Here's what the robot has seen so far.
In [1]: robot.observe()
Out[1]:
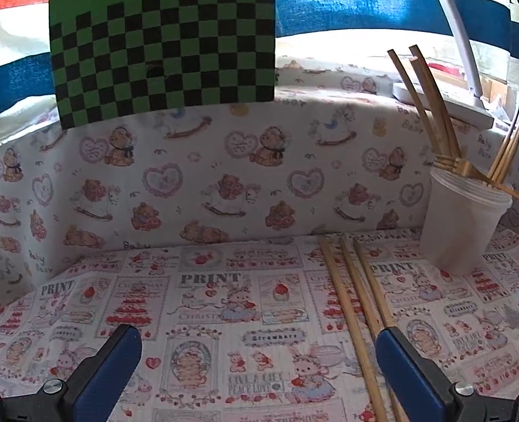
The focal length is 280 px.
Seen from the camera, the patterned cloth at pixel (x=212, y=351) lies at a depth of 16.9 cm.
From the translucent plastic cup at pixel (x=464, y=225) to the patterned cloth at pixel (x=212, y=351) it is 24.6 cm.
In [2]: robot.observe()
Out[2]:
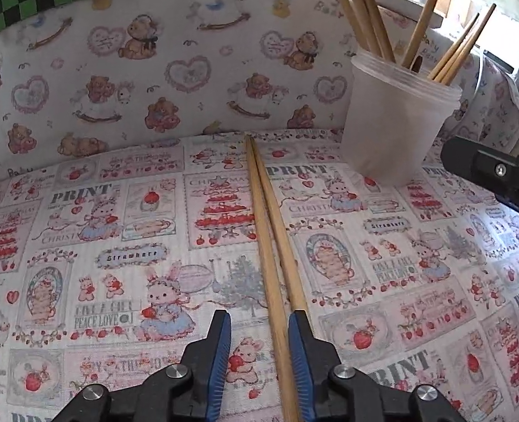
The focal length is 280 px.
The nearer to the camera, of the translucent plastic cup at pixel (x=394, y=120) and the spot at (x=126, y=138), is the translucent plastic cup at pixel (x=394, y=120).
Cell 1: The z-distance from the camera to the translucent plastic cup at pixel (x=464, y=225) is 21.2 cm.
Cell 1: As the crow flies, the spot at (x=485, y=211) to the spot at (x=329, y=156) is 15.9 cm.
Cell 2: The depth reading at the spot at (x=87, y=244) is 15.1 cm.
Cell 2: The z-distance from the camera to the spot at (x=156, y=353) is 11.1 cm.
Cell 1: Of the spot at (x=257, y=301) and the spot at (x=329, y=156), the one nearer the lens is the spot at (x=257, y=301).
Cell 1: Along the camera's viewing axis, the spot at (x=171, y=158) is 22.9 cm out.
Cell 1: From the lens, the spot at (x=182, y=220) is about 26.1 cm away.
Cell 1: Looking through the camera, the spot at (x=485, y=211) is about 19.2 cm away.
